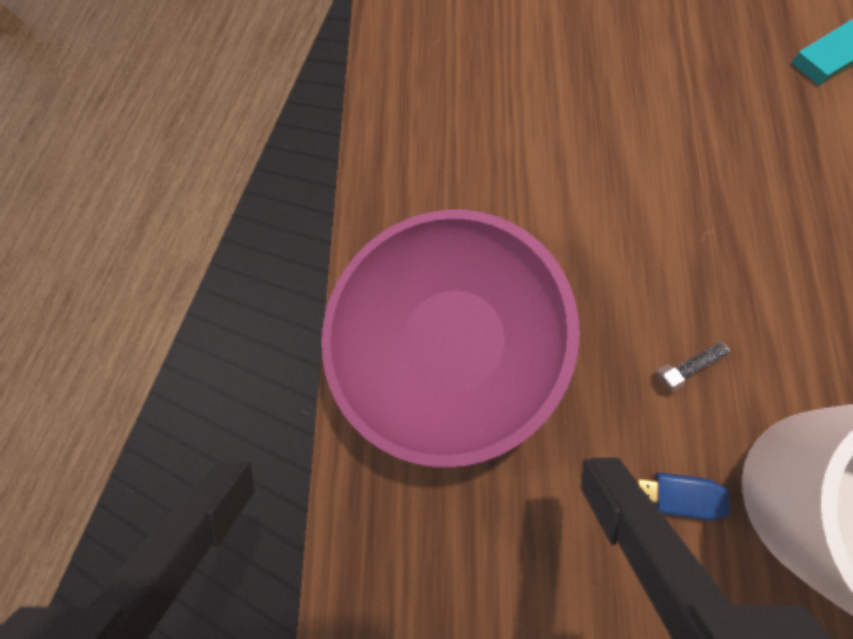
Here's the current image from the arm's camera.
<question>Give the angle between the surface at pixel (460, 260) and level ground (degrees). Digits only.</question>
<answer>38</answer>
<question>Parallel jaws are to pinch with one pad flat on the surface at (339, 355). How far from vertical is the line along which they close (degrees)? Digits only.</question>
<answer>62</answer>
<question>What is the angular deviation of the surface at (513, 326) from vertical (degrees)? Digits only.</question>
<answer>58</answer>
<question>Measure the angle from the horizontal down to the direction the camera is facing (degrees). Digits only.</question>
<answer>70</answer>
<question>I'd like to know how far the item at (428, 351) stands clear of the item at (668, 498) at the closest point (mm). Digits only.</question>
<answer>48</answer>
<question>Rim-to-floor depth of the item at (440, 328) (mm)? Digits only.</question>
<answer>26</answer>
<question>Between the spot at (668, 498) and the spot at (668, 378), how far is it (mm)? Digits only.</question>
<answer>47</answer>
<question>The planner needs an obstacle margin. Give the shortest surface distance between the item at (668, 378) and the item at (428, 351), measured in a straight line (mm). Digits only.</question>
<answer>39</answer>
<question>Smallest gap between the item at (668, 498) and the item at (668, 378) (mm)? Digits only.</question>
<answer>32</answer>
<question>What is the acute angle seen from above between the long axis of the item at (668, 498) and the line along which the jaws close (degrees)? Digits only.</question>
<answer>7</answer>
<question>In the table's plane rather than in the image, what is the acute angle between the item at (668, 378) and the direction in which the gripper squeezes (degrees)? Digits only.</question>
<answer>28</answer>
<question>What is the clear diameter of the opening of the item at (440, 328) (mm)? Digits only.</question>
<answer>103</answer>
